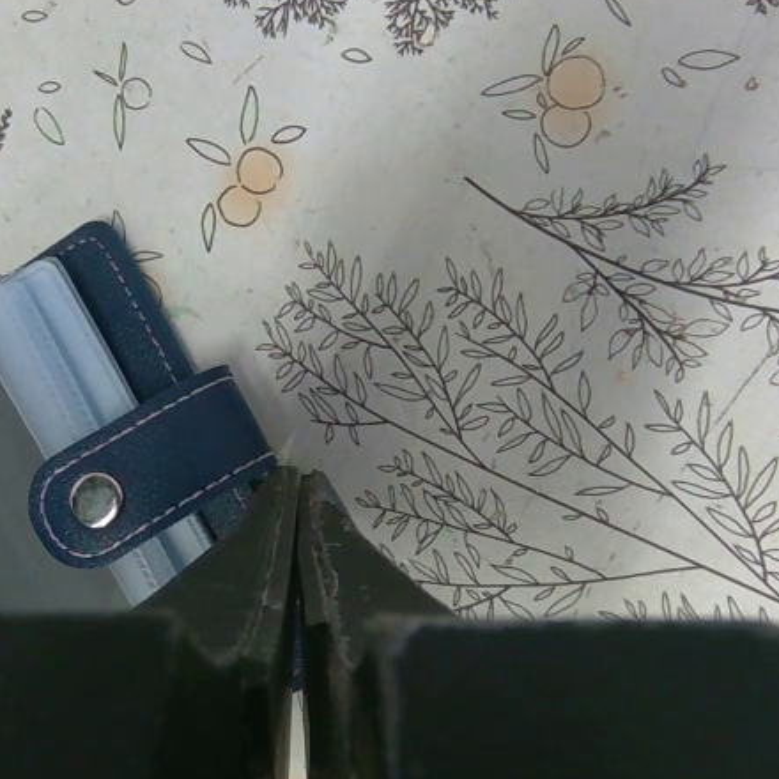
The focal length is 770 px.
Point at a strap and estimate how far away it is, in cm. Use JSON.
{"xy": [183, 448], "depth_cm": 13.8}
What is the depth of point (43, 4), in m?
0.161
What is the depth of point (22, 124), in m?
0.163
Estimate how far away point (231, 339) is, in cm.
15.5
